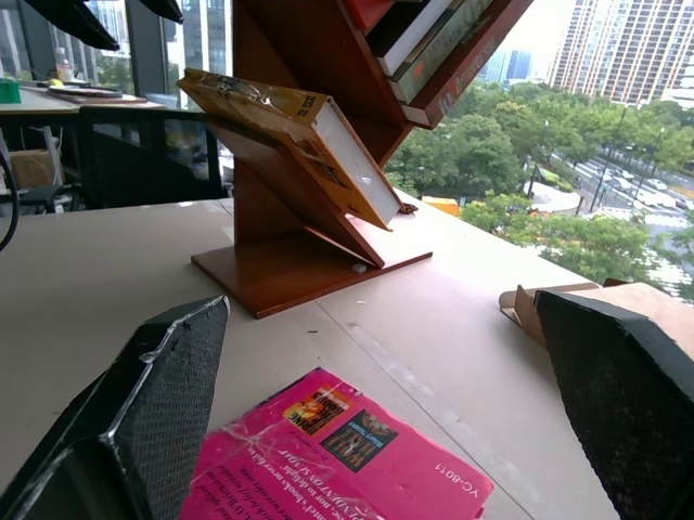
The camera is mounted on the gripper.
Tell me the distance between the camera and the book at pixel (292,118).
32.8 cm

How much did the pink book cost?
I can't tell from the photo what it cost.

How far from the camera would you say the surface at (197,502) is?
23.6 cm

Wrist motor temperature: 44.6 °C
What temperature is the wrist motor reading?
The wrist motor temperature reads 44.6 °C.

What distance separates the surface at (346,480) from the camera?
25.1 cm

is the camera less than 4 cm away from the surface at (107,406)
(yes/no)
no

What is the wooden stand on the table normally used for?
It is normally used for holding books.

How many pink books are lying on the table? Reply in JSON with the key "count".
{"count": 1}

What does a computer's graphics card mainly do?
It mainly processes and renders the images shown on the screen.

